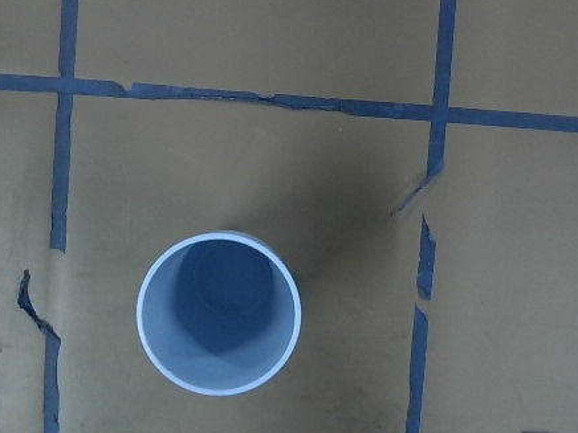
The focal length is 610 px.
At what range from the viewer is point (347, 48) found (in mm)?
383

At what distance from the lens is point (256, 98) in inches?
15.15

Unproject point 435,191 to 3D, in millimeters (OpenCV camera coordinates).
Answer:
(93, -16, 391)

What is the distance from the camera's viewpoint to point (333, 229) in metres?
0.392

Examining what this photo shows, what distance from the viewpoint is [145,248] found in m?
0.391

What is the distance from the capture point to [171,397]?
399 millimetres

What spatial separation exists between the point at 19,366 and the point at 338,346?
20.7 centimetres

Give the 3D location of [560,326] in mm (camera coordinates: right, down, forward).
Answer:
(177, 72, 399)

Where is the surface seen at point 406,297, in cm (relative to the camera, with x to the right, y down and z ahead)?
(7.6, 5.2, 39.6)

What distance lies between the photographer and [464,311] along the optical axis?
1.304 ft

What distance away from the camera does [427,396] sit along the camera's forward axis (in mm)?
401

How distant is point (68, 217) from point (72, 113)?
0.066 metres

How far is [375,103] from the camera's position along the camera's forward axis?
38.6cm

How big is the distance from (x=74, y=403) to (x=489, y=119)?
323 millimetres

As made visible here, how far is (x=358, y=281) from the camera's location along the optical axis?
1.296 ft

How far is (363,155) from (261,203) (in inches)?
2.81

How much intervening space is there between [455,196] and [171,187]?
181 millimetres

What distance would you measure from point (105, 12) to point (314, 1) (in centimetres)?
12.9
